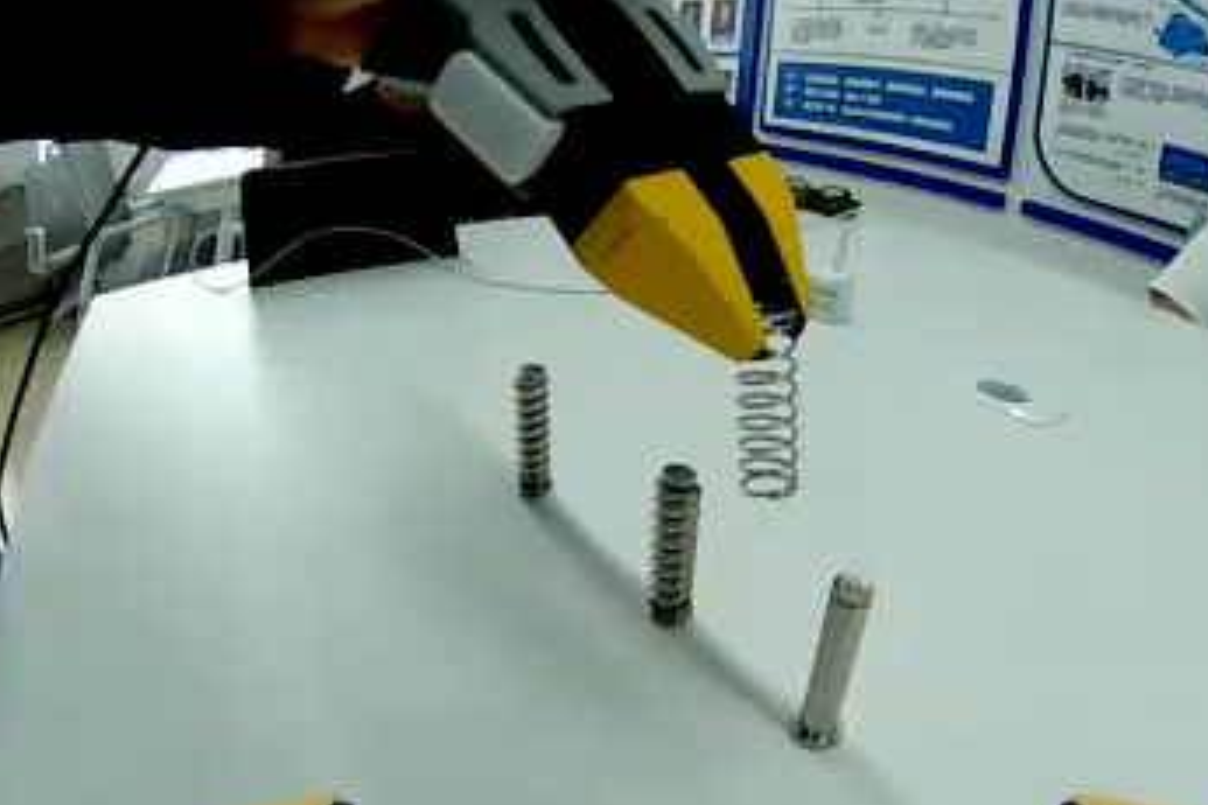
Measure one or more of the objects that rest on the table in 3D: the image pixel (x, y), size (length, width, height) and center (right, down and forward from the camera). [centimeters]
- silver metal rod: [817, 722], [1.3, 0.7, 5.7], [6.2, 7.4, 18.6] cm

